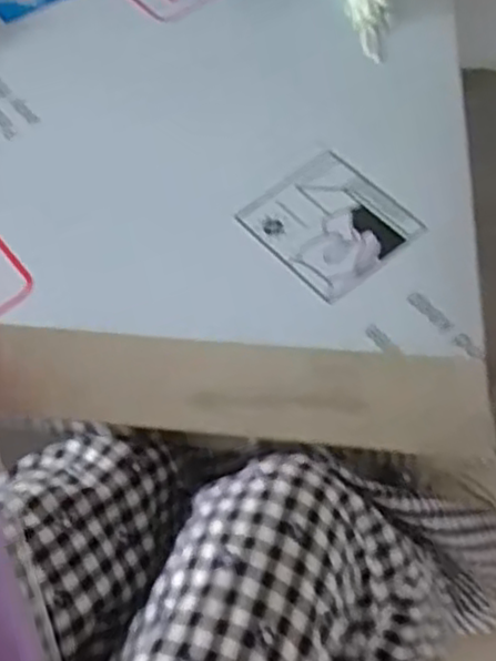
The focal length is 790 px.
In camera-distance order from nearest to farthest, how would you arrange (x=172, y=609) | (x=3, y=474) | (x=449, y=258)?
(x=172, y=609) < (x=3, y=474) < (x=449, y=258)

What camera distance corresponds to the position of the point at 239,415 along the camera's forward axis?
0.481 meters

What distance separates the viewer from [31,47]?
25.12 inches

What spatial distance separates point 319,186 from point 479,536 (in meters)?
0.305

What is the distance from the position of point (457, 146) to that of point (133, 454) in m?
0.316

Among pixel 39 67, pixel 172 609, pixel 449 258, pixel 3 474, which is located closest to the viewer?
pixel 172 609

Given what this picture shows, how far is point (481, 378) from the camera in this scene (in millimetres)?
494

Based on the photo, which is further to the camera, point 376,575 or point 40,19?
point 40,19

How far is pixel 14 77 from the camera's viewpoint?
2.063 ft

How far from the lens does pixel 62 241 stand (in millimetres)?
657

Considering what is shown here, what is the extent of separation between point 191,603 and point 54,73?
0.445 metres

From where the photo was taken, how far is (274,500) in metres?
0.433

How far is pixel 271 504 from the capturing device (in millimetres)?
431

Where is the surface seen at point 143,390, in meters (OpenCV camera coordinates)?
(-0.064, 0.037, 0.480)

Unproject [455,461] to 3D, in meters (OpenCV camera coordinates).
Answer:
(0.121, 0.077, 0.485)

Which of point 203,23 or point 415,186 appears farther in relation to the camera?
point 203,23

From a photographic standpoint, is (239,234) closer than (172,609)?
No

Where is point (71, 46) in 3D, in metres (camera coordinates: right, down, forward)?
(-0.149, -0.241, 0.645)

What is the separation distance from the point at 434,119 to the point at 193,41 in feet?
0.711

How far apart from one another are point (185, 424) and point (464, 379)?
0.170m

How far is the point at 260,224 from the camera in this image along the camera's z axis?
552 millimetres

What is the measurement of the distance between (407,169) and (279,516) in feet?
0.991

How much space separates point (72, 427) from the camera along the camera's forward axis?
506 millimetres
